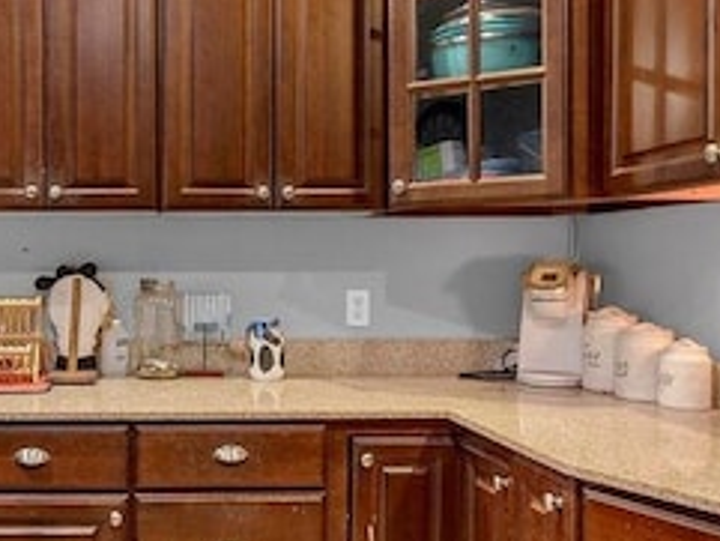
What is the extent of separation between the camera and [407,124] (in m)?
2.58

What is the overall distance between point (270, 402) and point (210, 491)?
0.28 meters

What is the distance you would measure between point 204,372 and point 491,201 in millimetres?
1002

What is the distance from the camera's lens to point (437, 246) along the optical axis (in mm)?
3144

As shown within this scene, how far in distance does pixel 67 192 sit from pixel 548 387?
143 centimetres

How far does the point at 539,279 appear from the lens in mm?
2903

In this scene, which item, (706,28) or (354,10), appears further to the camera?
(354,10)

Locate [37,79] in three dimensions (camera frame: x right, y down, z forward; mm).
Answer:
(-870, -517, 2516)

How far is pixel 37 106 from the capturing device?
2518 mm

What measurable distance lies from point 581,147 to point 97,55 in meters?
1.25

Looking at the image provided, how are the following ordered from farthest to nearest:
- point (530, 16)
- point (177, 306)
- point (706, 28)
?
point (177, 306)
point (530, 16)
point (706, 28)

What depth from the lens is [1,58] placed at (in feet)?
8.19

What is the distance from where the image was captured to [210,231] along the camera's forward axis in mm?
2973

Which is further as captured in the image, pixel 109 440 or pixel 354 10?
pixel 354 10

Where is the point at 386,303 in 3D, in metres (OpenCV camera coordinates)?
(0.07, 0.10, 3.11)

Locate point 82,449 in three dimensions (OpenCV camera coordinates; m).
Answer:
(-0.67, 0.43, 2.25)

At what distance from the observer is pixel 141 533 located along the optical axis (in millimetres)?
2277

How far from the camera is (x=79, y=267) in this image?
284 cm

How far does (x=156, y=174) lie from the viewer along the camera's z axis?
2.61 m

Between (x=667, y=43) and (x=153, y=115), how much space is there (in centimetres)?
126

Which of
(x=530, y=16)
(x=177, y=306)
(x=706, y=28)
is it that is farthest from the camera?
(x=177, y=306)

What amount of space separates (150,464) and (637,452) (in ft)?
3.52
